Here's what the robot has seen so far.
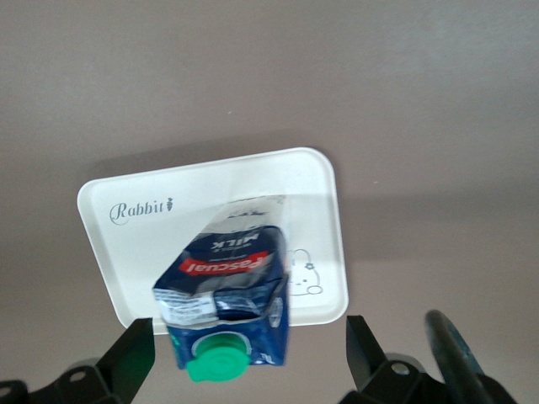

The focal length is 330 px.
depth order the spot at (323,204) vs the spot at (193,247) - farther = The spot at (323,204).
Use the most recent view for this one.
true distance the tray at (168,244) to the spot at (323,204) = 192 mm.
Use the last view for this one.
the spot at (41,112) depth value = 366 mm.
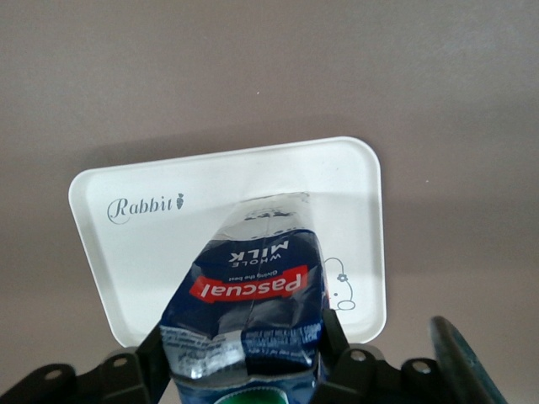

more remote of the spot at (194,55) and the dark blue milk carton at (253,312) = The spot at (194,55).
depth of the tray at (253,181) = 308 mm.
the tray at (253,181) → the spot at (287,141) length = 49 mm.
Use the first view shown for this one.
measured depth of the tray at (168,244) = 395 mm.
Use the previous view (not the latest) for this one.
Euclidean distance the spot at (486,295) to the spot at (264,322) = 333 mm.
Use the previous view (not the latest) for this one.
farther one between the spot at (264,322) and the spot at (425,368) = The spot at (425,368).
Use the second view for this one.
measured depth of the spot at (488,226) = 305 mm.
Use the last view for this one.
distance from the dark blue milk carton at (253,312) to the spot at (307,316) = 21 mm.
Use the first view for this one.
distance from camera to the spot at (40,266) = 430 mm.
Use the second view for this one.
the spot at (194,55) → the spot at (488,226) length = 313 mm.
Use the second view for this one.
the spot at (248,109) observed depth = 294 mm.
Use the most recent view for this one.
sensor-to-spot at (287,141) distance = 299 mm.
